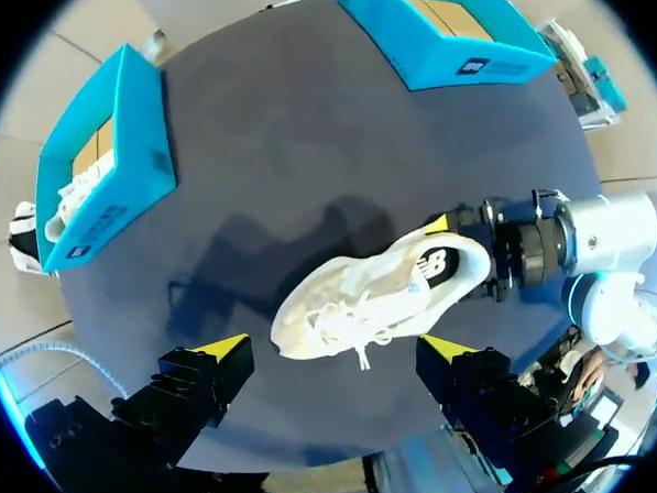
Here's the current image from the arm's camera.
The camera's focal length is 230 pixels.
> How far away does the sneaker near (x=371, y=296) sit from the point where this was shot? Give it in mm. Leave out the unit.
232
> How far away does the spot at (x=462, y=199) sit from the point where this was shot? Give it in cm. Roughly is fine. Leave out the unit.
32
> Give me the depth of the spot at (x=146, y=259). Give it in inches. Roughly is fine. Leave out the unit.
13
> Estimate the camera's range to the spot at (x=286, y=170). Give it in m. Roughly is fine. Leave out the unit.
0.31
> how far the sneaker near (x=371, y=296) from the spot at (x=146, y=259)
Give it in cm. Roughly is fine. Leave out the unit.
38
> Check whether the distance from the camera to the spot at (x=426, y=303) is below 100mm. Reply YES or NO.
NO.
